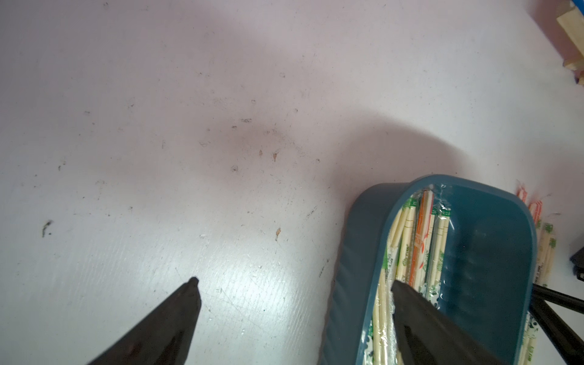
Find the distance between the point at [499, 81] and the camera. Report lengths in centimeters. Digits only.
23.8
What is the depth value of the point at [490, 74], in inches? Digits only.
9.2
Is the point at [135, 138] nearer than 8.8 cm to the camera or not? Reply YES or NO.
NO
